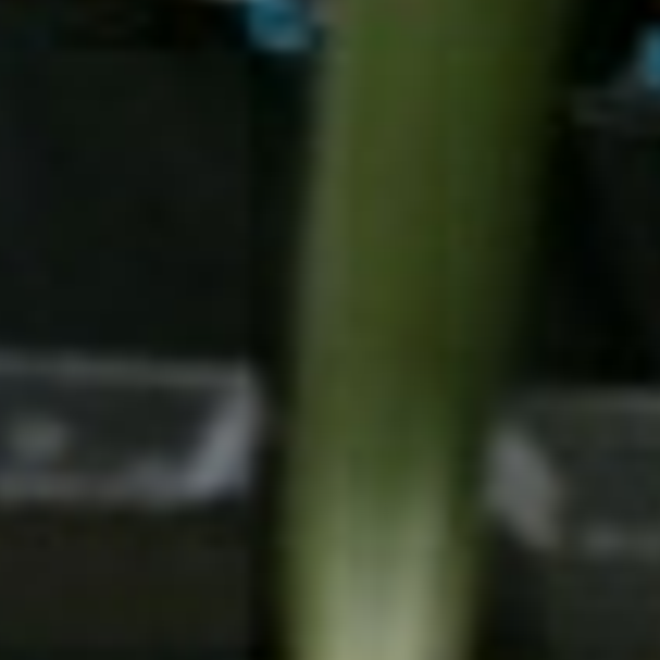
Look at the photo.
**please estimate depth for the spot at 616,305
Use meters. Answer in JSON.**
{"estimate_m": 1.127}

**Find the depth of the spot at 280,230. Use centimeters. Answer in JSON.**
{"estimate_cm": 104.2}

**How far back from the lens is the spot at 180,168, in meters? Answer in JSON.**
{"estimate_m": 1.038}

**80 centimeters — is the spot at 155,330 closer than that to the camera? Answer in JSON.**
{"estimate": false}

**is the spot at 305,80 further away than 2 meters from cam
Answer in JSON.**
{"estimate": false}

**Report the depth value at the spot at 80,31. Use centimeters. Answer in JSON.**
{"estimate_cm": 104.4}

